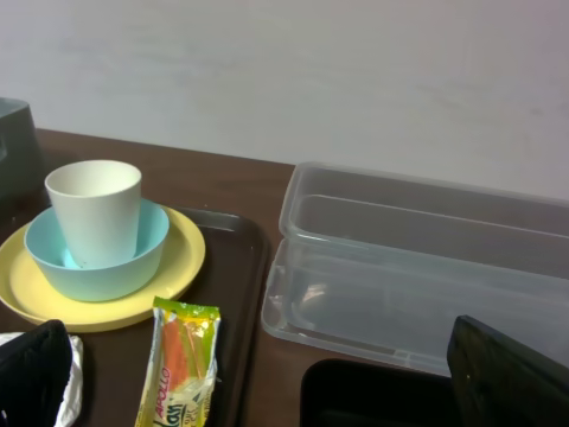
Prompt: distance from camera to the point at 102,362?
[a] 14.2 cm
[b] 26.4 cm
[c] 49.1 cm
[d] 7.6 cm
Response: [b]

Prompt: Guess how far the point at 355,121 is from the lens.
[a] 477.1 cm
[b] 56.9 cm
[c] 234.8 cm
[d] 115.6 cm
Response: [b]

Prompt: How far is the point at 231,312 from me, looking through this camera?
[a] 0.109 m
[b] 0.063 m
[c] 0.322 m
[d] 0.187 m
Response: [c]

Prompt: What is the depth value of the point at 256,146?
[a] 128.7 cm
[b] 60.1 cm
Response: [b]

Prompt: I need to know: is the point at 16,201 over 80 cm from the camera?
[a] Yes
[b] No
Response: [b]

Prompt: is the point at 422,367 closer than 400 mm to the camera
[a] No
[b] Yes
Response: [b]

